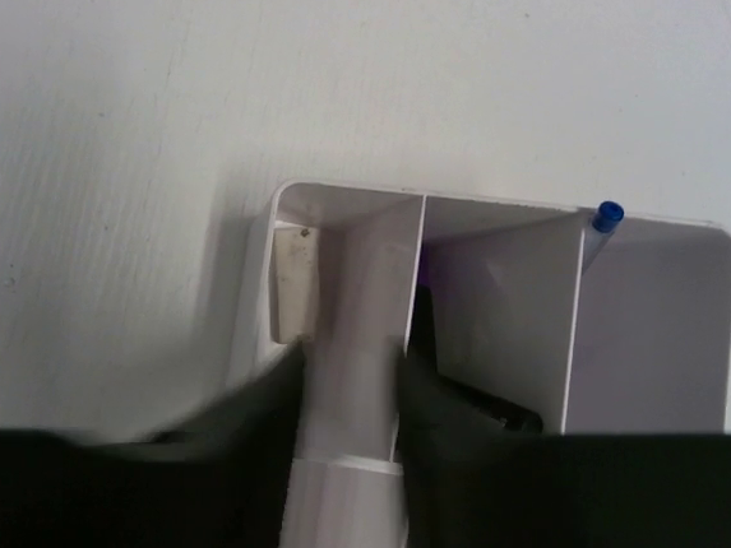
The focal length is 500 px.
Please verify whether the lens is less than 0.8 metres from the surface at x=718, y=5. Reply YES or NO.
YES.
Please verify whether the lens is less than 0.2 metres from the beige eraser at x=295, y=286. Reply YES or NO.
NO.
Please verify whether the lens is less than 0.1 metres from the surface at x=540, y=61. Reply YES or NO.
NO.
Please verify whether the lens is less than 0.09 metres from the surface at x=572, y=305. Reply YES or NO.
NO.
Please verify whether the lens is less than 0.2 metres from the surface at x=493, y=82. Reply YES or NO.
NO.
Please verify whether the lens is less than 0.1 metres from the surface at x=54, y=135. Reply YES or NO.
NO.
